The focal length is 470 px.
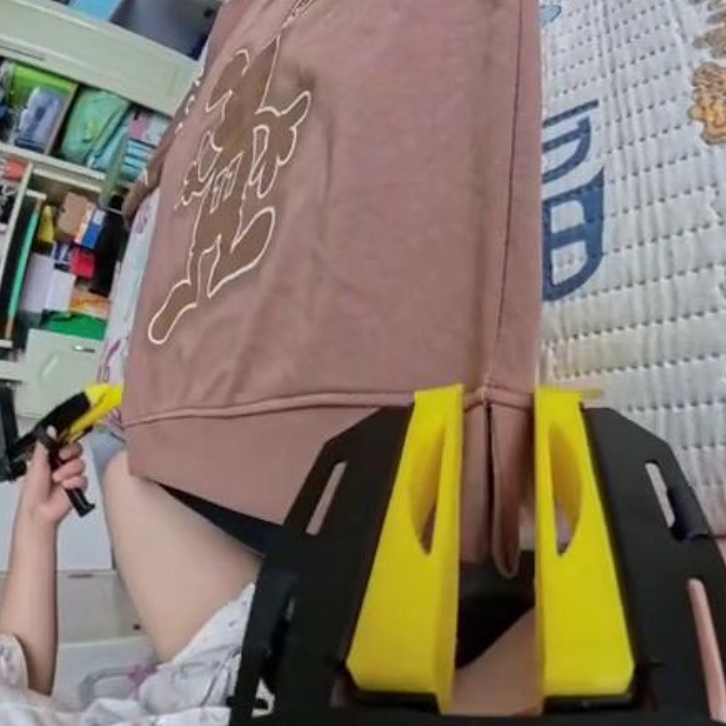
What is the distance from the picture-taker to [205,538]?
31.84 inches

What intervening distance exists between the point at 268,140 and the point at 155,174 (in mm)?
823

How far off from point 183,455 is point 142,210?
1.000 meters

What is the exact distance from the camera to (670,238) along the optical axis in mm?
176

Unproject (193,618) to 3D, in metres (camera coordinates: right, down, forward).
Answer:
(-0.299, 0.399, 0.696)

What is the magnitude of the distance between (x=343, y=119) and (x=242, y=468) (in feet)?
0.999

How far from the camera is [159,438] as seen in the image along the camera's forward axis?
0.630 meters

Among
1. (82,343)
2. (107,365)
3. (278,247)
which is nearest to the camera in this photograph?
(278,247)

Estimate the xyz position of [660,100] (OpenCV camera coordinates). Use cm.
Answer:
(14.1, -14.0, 18.9)

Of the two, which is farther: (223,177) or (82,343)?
(82,343)

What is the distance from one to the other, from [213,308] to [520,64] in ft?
1.302

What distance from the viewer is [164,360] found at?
664mm

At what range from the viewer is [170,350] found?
64.4cm

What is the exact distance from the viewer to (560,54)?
0.251 m

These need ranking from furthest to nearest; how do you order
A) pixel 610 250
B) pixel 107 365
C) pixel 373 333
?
pixel 107 365
pixel 373 333
pixel 610 250

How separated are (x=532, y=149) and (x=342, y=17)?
13.01 inches

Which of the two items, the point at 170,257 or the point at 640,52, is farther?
the point at 170,257

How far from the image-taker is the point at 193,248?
654 mm

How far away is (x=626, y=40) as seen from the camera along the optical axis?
8.31 inches

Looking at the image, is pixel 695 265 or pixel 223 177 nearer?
pixel 695 265

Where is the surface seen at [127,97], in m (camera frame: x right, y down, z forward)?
(-1.840, -1.928, 3.093)

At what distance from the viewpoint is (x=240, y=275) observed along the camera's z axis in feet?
1.582

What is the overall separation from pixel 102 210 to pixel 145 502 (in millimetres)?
2955
